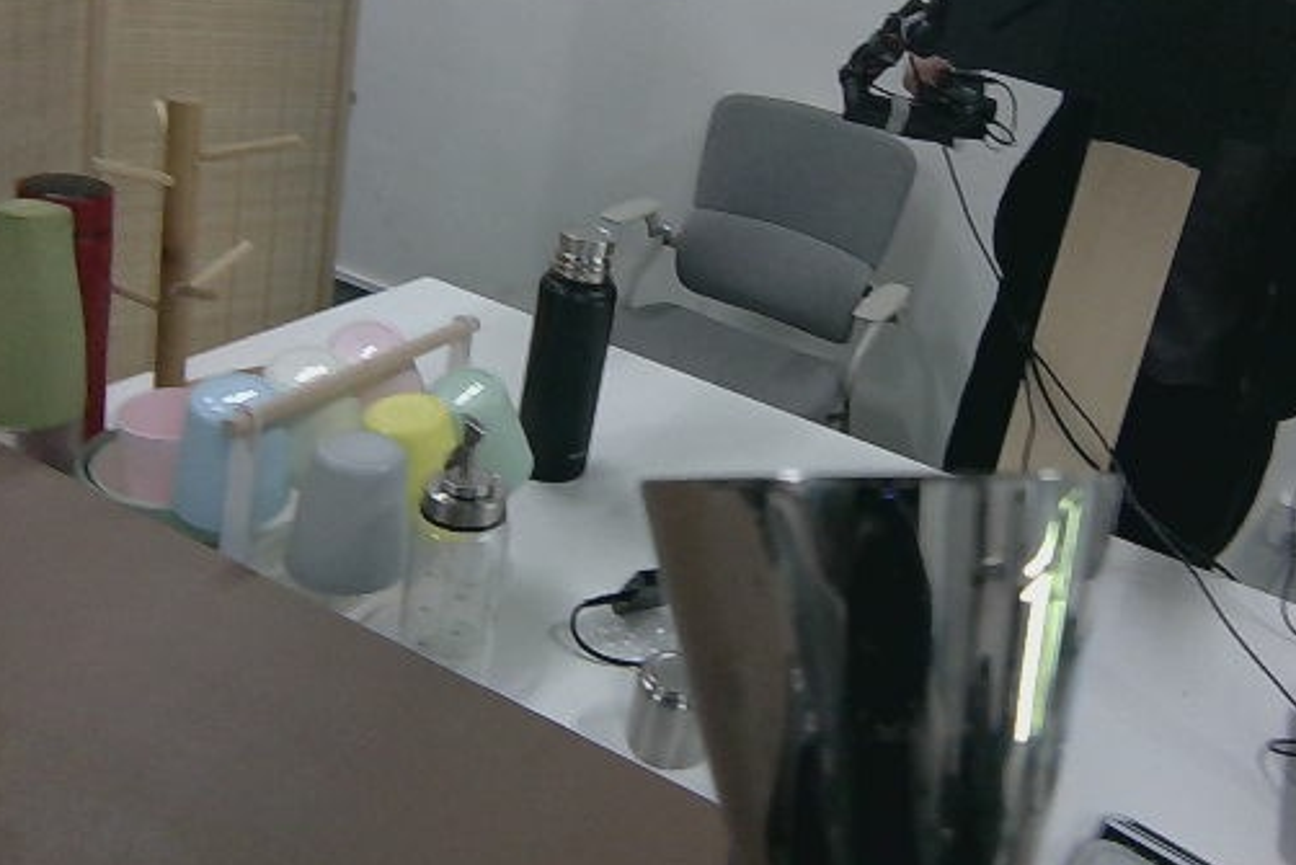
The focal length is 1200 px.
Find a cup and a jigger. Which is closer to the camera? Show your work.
Cup: at (347, 535), depth ≈ 73.4 cm
Jigger: at (881, 626), depth ≈ 16.6 cm
Depths: 16.6 < 73.4
Closer: jigger
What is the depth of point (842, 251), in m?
2.37
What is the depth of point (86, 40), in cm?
159.5
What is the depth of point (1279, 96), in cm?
98.9
